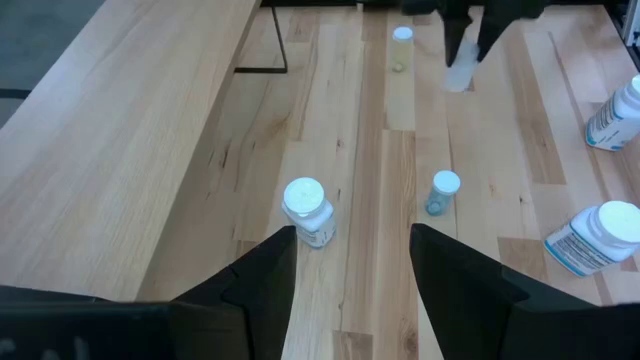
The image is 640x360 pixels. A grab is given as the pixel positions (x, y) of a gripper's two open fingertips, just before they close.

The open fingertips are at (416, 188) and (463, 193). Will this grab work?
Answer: Yes

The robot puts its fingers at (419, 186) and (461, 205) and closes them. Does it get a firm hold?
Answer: Yes

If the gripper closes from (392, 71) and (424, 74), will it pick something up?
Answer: No

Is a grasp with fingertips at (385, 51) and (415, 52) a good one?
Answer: Yes

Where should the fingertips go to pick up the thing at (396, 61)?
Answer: [[391, 38], [414, 63]]

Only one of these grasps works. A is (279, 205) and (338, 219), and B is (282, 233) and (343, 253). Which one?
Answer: A

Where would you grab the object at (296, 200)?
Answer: [[275, 191], [346, 233]]

